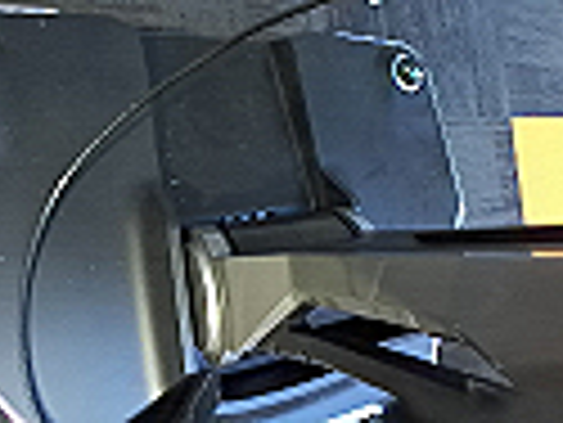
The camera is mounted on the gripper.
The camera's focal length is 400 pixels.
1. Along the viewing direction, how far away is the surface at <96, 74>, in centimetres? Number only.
40.7
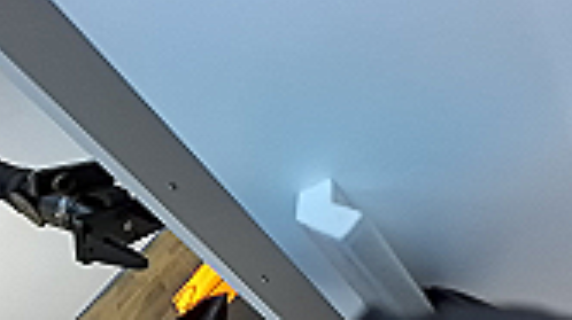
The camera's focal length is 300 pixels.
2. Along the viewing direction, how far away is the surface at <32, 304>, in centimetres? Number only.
193.1
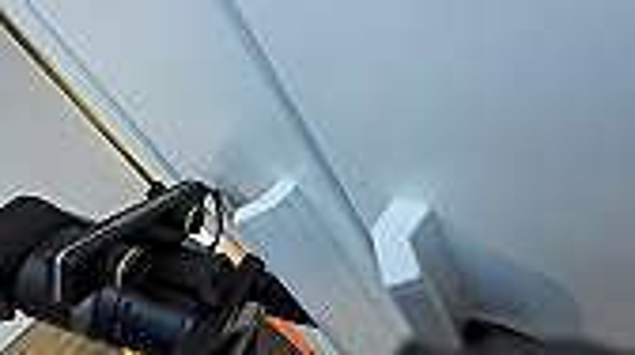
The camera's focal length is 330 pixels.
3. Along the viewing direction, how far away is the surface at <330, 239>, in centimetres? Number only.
15.3
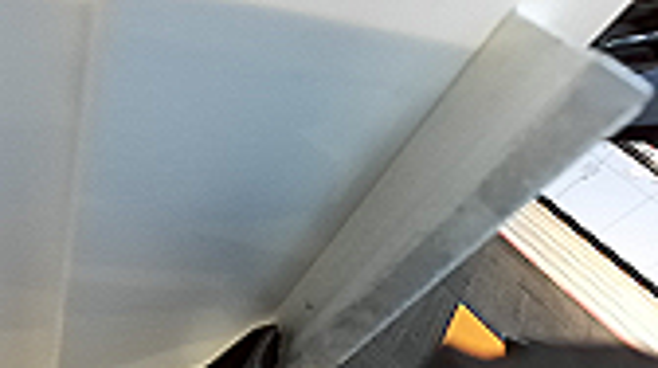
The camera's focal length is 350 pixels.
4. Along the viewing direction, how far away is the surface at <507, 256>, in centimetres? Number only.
236.3
